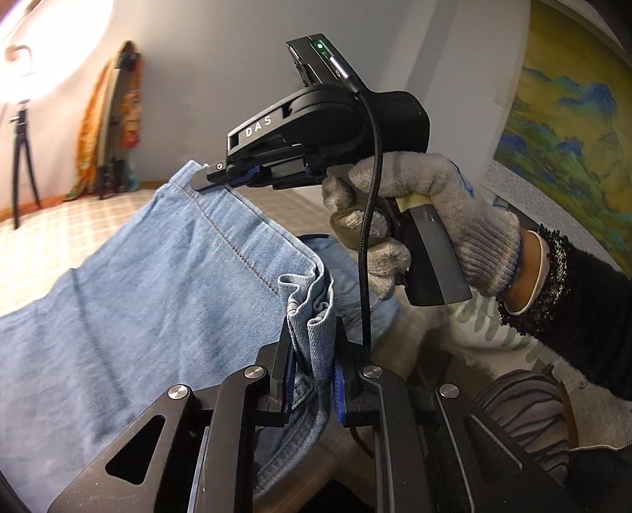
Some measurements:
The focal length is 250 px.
estimated depth of point 378,281:
14.7cm
point 378,281 → point 393,204 length:
4.7cm
point 343,227 to point 285,137 straight line:
6.3cm
